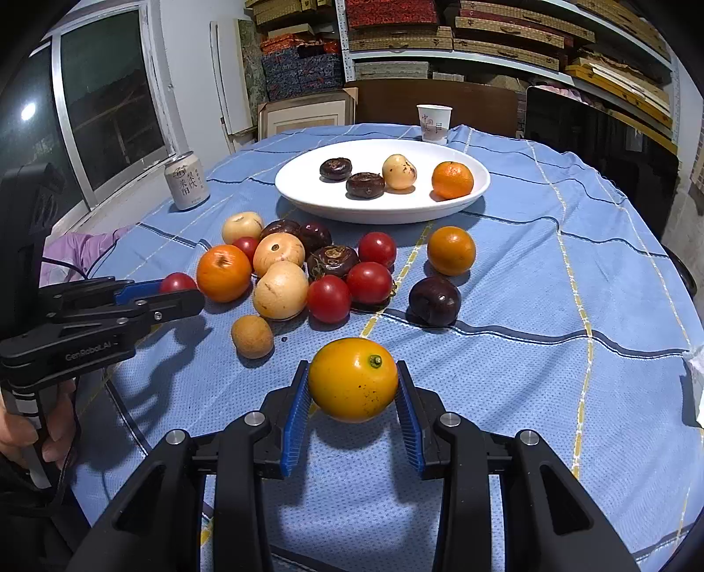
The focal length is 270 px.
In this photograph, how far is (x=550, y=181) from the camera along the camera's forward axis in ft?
1.09

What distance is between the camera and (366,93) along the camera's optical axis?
1.11 m

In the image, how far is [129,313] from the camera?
10.6 cm

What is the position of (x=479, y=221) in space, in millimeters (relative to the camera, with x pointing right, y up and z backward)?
(131, 82, -254)

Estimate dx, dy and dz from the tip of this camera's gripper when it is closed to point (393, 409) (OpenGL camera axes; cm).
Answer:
(1.9, -2.1, -0.3)

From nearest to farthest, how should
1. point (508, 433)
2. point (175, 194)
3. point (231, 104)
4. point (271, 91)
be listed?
1. point (508, 433)
2. point (175, 194)
3. point (231, 104)
4. point (271, 91)

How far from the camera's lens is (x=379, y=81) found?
1047 mm

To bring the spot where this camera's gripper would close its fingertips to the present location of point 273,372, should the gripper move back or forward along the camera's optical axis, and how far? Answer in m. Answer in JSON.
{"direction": "forward", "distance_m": 0.026}

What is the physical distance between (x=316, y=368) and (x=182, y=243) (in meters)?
0.29

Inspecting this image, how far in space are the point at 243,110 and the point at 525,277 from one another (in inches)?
70.05

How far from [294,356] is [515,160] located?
52.4cm

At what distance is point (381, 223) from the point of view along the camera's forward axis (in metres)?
0.23

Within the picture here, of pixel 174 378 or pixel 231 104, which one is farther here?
pixel 231 104

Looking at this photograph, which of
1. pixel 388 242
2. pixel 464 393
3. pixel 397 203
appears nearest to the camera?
pixel 464 393

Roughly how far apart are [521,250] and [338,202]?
194 mm

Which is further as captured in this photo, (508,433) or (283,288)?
(283,288)

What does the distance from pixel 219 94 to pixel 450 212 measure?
5.324ft

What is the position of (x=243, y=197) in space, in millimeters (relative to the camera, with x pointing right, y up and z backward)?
(-158, 147, -346)

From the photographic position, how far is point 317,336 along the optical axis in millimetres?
172

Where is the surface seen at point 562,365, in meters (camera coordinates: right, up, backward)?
(0.130, -0.041, -0.128)

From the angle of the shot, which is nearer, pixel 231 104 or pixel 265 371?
pixel 265 371

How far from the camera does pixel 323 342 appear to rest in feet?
0.55

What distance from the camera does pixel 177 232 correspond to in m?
0.32

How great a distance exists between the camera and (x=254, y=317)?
159 mm

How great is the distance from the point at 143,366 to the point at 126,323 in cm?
9.0

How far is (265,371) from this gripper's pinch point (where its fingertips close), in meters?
0.06

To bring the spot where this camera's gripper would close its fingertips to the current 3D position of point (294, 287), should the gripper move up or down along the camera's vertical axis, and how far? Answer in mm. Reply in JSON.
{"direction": "up", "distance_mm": 44}
